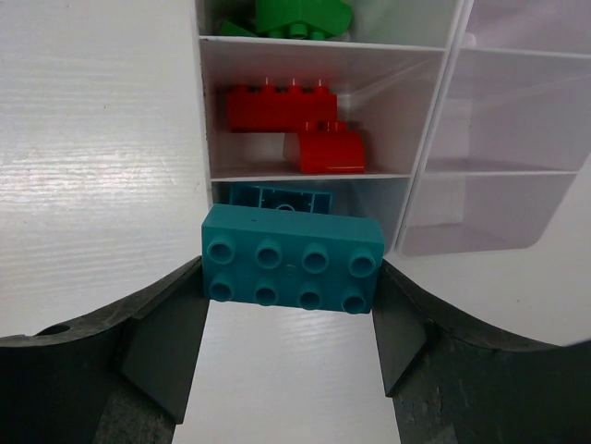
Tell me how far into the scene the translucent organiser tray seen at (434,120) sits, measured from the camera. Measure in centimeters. 15.4cm.
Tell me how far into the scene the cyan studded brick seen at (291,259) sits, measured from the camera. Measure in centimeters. 12.7cm.
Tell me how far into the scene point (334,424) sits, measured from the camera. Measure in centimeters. 29.3cm.
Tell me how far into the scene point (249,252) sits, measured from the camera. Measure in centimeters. 12.6cm.
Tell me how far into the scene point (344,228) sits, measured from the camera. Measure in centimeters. 13.2cm.
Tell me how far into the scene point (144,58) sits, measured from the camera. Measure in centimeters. 21.9cm.
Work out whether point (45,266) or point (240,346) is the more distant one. Point (240,346).
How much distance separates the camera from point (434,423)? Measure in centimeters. 7.5cm.
